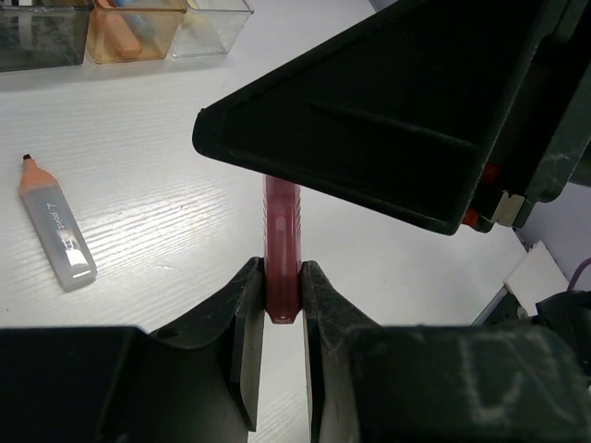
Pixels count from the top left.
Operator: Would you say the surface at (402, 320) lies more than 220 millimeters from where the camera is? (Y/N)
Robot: Y
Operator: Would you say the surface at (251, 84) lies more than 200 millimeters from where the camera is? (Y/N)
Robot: N
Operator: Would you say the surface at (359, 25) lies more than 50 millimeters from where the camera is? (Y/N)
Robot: Y
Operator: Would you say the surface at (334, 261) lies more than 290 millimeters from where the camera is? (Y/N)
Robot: Y
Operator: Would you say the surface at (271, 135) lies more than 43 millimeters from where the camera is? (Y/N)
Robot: Y
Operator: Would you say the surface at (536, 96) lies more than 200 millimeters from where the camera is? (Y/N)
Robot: N
